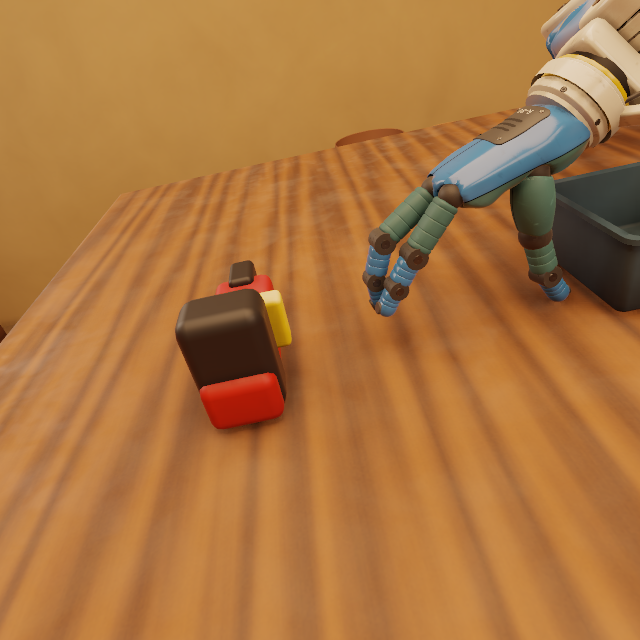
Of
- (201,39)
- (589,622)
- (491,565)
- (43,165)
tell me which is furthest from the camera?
(43,165)

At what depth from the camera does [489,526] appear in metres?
0.224

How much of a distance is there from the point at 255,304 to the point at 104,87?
191.9 centimetres

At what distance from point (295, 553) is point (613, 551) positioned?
0.144m

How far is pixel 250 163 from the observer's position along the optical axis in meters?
2.001

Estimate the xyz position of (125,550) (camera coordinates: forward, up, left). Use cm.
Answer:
(24.9, -12.3, 10.4)

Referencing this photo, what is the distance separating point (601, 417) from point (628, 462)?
0.103ft

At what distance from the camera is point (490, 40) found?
72.80 inches

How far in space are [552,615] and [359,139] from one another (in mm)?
1782

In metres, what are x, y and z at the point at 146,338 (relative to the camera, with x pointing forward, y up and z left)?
(0.426, -0.017, 0.159)

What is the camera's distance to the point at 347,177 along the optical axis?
713 mm

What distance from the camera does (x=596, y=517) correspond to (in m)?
0.218

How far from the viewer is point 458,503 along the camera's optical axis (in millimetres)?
237

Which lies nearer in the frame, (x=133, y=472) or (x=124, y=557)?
(x=124, y=557)

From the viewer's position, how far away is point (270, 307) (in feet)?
1.023

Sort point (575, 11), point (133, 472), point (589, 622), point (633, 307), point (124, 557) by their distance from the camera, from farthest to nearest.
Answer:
point (575, 11) → point (633, 307) → point (133, 472) → point (124, 557) → point (589, 622)

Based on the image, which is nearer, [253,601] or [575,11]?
[253,601]

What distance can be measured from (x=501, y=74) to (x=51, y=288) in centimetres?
198.6

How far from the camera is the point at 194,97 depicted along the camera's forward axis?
1842mm

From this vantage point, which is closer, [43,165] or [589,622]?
[589,622]

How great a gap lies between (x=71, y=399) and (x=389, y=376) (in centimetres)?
25.1

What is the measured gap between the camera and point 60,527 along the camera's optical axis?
26.9cm

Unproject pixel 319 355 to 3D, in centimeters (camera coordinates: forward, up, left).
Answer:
(35.9, -2.7, 0.0)
